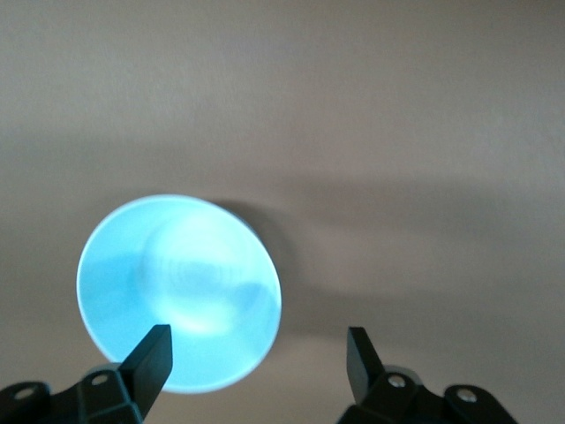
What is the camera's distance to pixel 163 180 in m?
0.23

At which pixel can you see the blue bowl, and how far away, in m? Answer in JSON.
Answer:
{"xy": [180, 291], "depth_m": 0.237}

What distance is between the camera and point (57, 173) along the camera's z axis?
23.0 cm

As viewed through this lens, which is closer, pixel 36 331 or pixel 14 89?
pixel 14 89

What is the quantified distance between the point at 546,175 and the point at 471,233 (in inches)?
2.24

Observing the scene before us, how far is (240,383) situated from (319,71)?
22.5 centimetres

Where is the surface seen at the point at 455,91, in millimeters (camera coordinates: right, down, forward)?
(104, -75, 207)

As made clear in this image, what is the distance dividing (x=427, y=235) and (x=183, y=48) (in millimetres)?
197

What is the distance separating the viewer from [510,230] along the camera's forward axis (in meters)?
0.22

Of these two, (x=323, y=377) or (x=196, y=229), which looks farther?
(x=323, y=377)

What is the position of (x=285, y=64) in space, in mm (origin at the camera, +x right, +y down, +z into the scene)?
(1, -92, 210)

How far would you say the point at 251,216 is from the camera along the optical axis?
228mm

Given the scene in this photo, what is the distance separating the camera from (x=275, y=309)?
0.675ft

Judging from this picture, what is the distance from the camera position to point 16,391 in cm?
10.1

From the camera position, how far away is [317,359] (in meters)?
0.24

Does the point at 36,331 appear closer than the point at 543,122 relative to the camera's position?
No

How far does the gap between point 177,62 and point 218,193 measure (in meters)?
0.09

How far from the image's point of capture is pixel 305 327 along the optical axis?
9.48 inches
